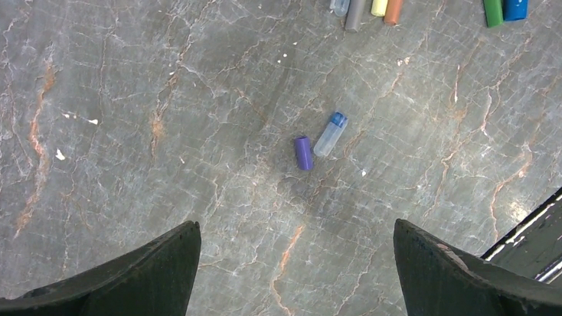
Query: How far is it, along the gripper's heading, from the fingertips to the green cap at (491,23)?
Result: 215 millimeters.
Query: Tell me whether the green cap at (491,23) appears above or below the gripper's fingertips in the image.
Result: Above.
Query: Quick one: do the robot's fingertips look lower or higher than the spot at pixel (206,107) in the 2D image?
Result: Lower.
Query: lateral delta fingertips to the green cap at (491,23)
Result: 175 millimeters to the right.
